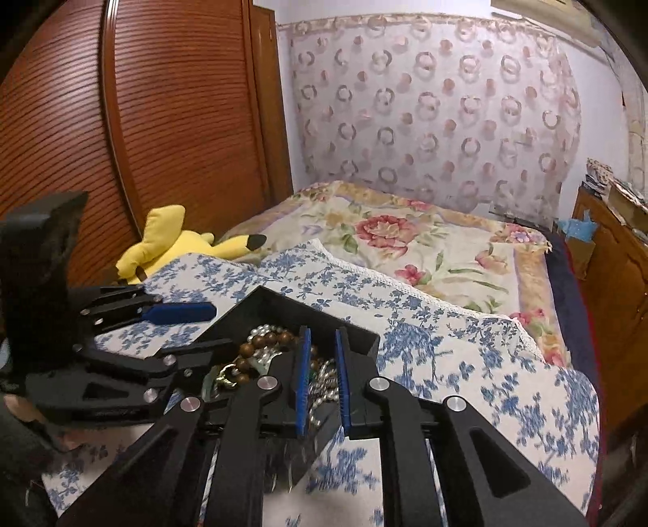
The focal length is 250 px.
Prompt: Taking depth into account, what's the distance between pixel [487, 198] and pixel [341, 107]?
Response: 133.2 cm

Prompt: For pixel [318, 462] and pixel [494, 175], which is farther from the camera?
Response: pixel [494, 175]

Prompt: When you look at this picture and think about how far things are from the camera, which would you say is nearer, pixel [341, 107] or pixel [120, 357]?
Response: pixel [120, 357]

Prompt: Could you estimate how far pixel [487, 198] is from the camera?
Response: 153.1 cm

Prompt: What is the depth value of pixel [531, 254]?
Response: 76.4 cm

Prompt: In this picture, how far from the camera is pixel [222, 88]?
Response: 79.8 cm

